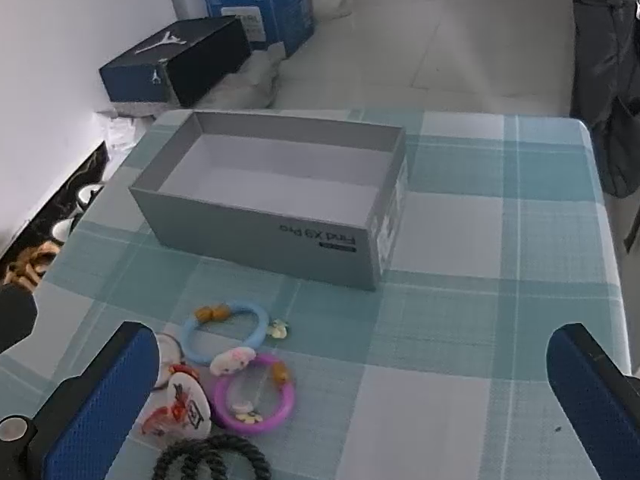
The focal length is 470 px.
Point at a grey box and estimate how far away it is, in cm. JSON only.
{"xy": [304, 196], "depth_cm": 36.8}
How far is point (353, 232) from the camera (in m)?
0.263
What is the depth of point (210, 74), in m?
1.132
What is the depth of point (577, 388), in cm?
8.6
